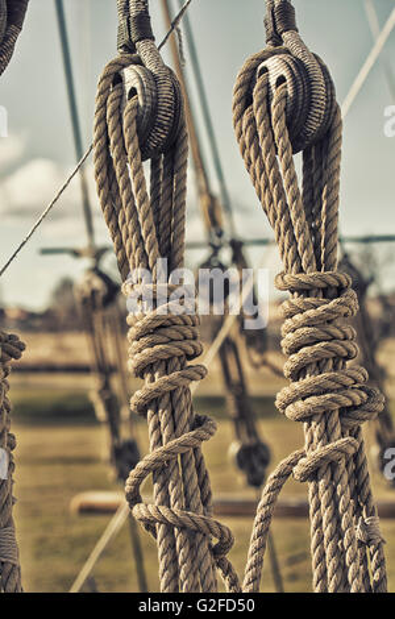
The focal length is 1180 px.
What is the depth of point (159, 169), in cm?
159.7
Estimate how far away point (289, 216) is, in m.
1.536
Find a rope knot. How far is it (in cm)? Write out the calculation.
Location: (324, 350)
Endpoints: (310, 274), (344, 428)
Apparent size = sqrt((344 - 310)^2 + (428 - 274)^2) = 158 px
True size: about 20.0 cm
Depth = focal length * true size / apparent size = 1180 * 20.0 / 158 = 149.4 cm
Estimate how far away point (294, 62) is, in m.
1.539
